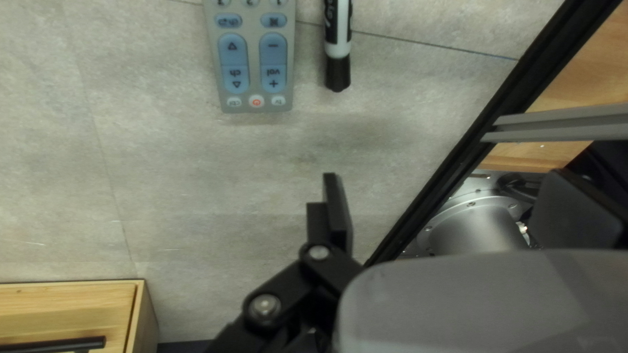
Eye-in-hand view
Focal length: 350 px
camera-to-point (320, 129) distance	282 mm
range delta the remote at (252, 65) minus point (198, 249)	-196 mm
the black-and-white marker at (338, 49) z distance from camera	211 mm
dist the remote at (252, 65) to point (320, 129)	91 mm
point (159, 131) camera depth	263 mm
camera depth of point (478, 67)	254 mm
